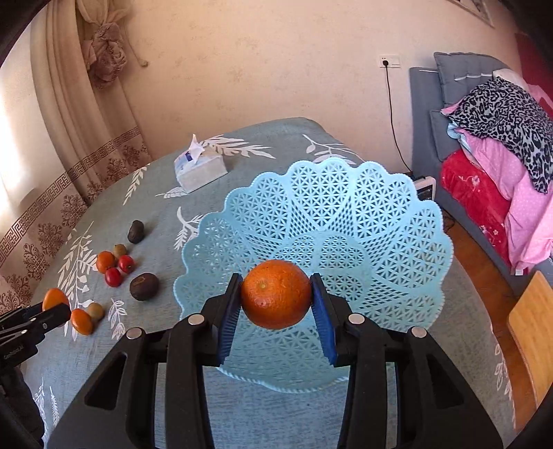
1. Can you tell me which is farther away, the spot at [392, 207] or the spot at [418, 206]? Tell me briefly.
The spot at [392, 207] is further away.
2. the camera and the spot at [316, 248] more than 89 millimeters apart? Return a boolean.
true
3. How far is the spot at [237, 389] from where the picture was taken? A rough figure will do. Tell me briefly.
126 millimeters or so.
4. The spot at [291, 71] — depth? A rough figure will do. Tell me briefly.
It's 915 millimeters away.
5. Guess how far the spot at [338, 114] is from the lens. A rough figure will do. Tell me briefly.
Around 1090 millimeters.
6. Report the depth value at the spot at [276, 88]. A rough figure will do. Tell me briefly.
Around 969 millimeters.
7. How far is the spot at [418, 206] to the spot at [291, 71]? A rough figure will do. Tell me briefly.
It comes to 1122 millimeters.
